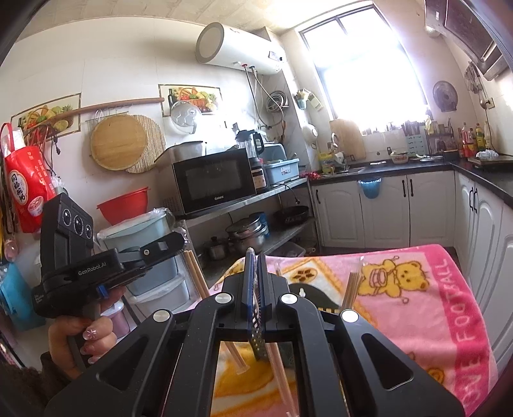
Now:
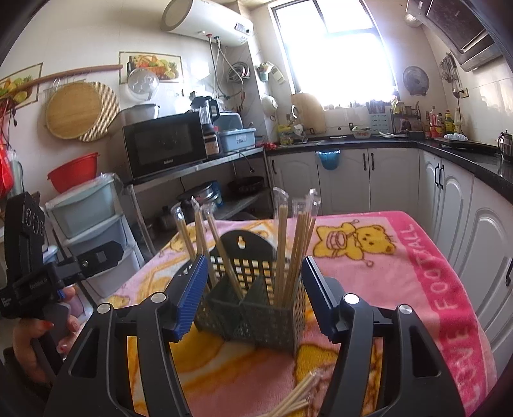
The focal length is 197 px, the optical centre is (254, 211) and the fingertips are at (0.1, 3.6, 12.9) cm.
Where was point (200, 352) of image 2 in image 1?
[257, 377]
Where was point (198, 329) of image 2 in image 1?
[256, 358]
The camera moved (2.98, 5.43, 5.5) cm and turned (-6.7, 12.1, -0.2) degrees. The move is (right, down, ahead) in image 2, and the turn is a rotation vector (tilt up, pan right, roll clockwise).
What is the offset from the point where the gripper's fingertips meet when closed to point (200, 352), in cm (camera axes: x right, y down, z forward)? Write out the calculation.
Match in image 1: (257, 377)
Lens distortion: too large to triangulate
Depth by eye: about 23.9 cm
Right of the camera: about -8.4 cm
Down from the camera: about 21.9 cm
Offset = (right, down, depth) - fingertips = (-8.4, 21.9, 23.9) - (0.1, 3.6, 12.9) = (-8.5, 18.3, 11.0) cm
If I closed now, would that point be between the fingertips? no
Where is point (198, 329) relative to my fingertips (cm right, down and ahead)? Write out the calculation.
Match in image 1: (256, 358)
Lens distortion: too large to triangulate
Depth by eye: about 27.9 cm
Right of the camera: about -9.5 cm
Down from the camera: about 19.9 cm
Offset = (right, down, depth) - fingertips = (-9.5, 19.9, 27.9) - (0.1, 3.6, 12.9) = (-9.6, 16.3, 15.0) cm
If I closed now, would that point be between the fingertips? no
